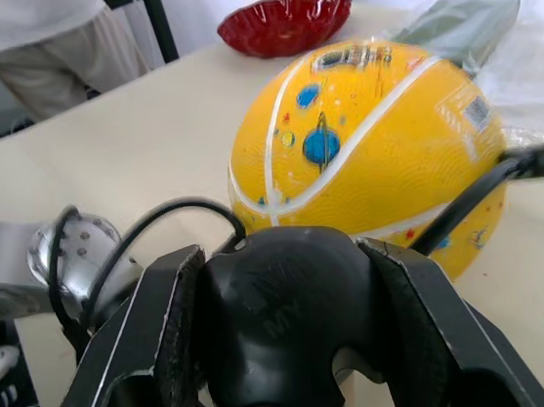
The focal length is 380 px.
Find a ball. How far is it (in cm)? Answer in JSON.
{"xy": [370, 134], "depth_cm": 19.1}
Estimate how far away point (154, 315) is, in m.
0.066
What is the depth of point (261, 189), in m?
0.221
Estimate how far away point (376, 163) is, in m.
0.190
